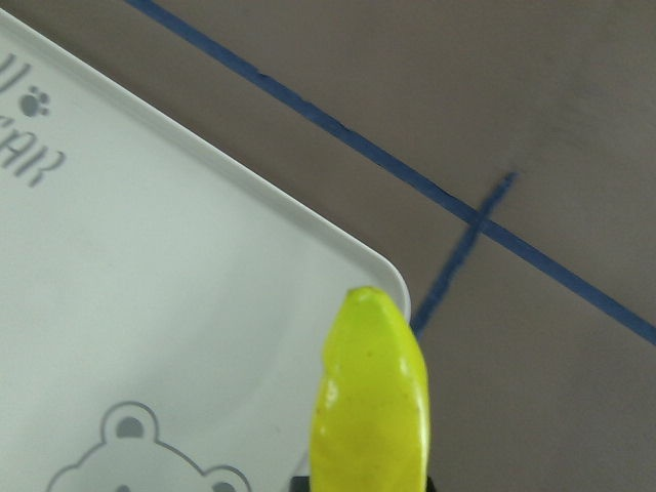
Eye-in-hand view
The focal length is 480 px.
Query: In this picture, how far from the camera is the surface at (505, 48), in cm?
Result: around 30.9 centimetres
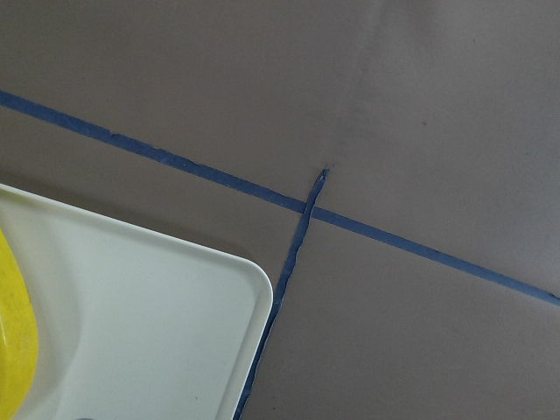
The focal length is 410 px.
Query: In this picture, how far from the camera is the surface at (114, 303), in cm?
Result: around 31.2 centimetres
